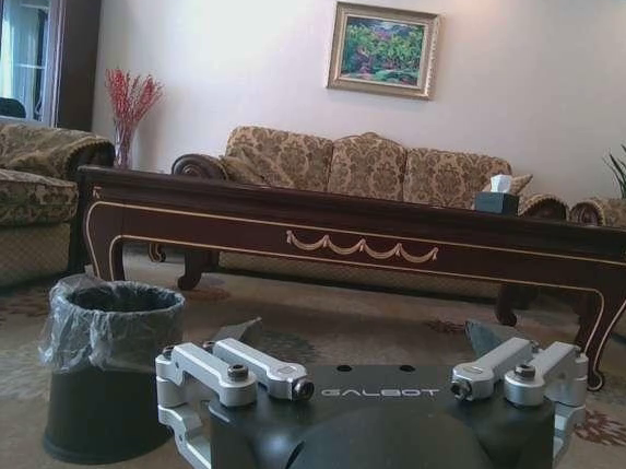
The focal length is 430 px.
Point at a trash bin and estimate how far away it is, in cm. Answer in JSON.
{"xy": [105, 335], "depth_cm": 68.8}
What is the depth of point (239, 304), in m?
1.872
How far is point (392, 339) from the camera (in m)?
1.614
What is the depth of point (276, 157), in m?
3.016
